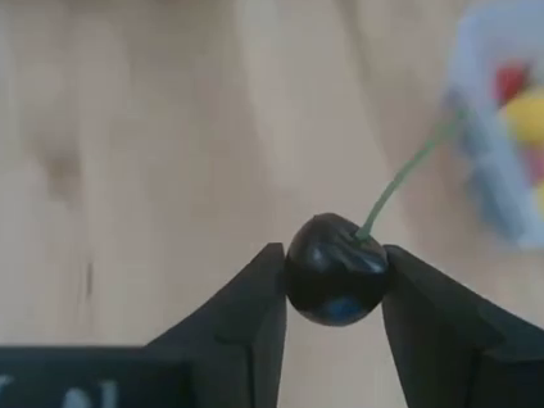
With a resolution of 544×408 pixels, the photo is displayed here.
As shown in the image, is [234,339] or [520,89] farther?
[520,89]

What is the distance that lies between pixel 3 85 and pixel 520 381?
404mm

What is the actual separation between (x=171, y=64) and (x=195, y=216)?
13.6 centimetres

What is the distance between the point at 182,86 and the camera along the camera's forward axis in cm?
35.1

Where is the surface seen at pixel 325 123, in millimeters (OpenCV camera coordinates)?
(45, -67, 345)

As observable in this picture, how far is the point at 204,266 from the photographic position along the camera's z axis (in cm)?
30.5

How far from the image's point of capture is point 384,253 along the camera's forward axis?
99mm

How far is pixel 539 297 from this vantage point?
0.305m

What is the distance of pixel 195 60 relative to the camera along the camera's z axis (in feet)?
1.179

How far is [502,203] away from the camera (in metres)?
0.307

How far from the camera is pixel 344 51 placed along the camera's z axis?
36.8cm

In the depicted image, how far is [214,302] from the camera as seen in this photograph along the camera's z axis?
3.00 inches

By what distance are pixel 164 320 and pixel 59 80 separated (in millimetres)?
215

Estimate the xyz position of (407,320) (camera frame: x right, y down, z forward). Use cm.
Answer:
(2.8, 2.4, 8.5)

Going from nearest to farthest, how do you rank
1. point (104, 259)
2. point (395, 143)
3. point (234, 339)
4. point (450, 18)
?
point (234, 339)
point (104, 259)
point (395, 143)
point (450, 18)

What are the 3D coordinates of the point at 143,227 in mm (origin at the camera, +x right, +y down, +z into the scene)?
(-95, 18, 313)

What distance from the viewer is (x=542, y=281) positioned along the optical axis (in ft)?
1.013

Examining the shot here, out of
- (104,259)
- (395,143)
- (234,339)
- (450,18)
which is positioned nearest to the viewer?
(234,339)

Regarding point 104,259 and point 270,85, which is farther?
point 270,85

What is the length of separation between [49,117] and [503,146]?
1.100 feet

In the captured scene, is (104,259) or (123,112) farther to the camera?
(123,112)

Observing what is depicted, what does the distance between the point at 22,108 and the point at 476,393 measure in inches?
14.82

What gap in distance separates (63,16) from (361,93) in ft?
0.874
